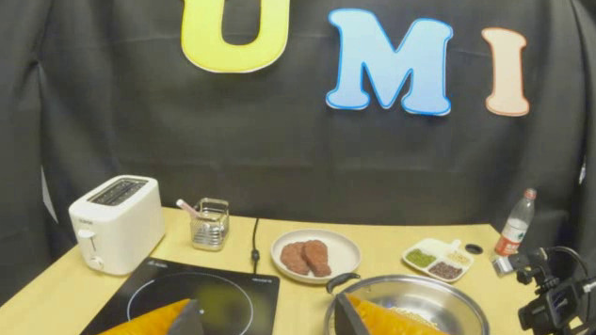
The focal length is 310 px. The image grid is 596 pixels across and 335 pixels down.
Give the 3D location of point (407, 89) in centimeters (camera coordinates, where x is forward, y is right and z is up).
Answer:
(82.3, 32.7, 25.6)

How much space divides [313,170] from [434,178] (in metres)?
0.40

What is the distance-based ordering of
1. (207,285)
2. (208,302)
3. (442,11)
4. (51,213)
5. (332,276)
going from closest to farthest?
(208,302) → (207,285) → (332,276) → (442,11) → (51,213)

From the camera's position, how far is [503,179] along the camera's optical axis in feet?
2.94

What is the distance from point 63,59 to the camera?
0.74 m

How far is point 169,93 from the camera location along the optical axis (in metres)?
0.81

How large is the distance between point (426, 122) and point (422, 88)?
116 millimetres

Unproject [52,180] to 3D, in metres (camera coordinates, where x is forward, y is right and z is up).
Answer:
(0.851, -0.915, -0.065)

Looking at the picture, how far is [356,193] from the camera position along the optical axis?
3.016ft

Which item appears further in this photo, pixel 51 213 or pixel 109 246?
pixel 51 213

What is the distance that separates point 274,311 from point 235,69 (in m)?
0.69

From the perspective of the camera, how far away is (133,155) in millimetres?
868

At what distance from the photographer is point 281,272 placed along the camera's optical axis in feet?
2.16

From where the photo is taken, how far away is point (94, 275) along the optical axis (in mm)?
526

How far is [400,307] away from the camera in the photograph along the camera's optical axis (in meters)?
0.51

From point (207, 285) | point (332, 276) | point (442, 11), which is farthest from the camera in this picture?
point (442, 11)

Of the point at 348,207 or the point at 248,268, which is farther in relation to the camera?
the point at 348,207

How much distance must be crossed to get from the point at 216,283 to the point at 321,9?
82.8 cm

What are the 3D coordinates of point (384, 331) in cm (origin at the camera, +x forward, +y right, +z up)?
(11.4, 4.1, -8.5)

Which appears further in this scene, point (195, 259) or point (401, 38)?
point (401, 38)

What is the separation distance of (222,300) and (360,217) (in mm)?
576

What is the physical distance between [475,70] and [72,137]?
136.4cm

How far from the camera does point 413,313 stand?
494 mm
